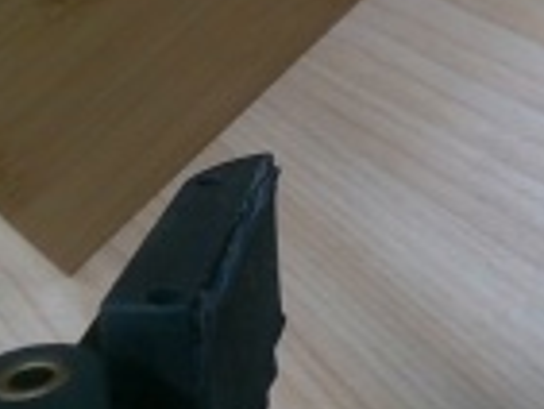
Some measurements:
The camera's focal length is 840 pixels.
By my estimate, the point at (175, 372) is 0.07 metres from the camera.
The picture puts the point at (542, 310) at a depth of 0.14 metres.
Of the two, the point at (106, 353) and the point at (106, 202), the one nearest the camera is the point at (106, 353).
